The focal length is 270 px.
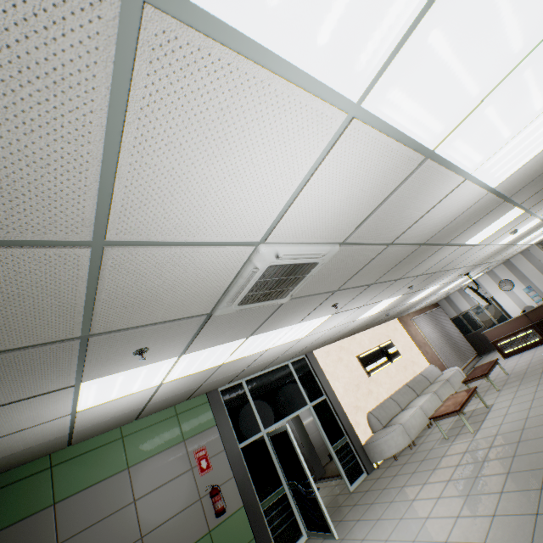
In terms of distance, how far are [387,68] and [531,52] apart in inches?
43.6

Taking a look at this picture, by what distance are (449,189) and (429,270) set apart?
372cm

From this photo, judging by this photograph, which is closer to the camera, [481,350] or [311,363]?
[311,363]

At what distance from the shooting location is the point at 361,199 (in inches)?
82.0

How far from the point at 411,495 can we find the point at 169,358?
16.9 feet

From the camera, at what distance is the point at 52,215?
3.58 ft

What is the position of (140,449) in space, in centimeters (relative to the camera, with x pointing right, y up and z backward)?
(-238, -322, -493)

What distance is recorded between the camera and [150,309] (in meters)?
2.03

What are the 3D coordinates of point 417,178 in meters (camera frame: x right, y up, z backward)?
(1.19, 0.76, -2.21)

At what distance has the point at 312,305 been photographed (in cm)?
397

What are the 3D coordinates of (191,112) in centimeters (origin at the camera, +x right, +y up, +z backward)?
(-30, 59, -100)

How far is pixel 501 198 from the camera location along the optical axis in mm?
3797

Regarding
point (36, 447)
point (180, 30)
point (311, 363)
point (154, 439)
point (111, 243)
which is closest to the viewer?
point (180, 30)

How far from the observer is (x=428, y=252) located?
4508 mm

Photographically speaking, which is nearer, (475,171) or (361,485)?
(475,171)

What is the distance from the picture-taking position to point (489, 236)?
5.78 m

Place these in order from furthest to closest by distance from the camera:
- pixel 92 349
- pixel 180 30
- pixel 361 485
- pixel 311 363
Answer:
pixel 311 363, pixel 361 485, pixel 92 349, pixel 180 30

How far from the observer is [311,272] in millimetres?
2730

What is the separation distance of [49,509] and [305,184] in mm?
5795

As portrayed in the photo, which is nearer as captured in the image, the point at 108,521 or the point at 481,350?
the point at 108,521

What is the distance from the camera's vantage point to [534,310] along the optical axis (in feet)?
33.2

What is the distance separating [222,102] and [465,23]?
3.82 feet

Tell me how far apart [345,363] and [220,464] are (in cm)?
494
